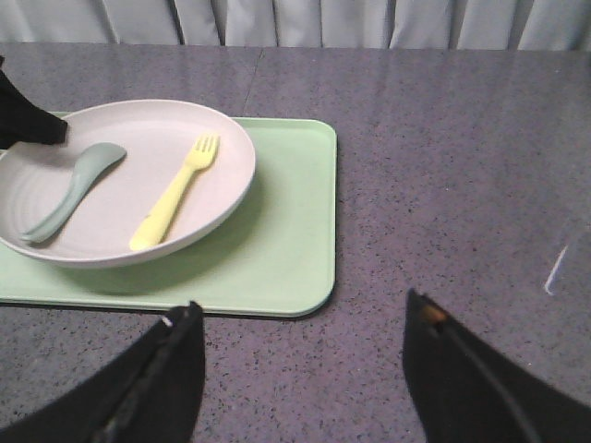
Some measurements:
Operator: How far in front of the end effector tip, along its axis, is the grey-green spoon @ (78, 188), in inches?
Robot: 12.5 inches
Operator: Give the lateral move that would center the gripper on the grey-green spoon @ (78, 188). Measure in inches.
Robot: left: 8.3 inches
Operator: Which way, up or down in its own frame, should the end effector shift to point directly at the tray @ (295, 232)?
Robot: down
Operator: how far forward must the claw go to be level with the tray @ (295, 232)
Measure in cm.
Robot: 27.3 centimetres
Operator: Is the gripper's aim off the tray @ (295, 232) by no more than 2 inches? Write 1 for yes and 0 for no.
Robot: 0
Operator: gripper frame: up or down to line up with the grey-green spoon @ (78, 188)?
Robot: down
